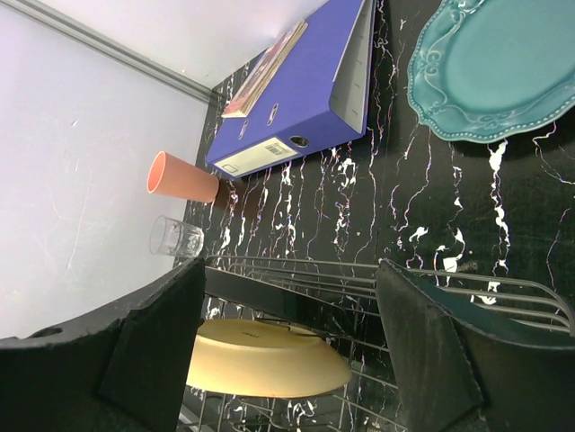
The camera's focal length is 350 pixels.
I need the teal plate located at (491, 71) at the dish rack located at (366, 405). Do I move it left or right in the picture?
Answer:
left
To drag the dish rack located at (366, 405) across to the teal plate located at (491, 71), does it go up or down in the image?
Answer:
up
Does moving the gripper forward 24 inches result in the fingertips passing the teal plate located at (491, 71)?
Answer:
yes
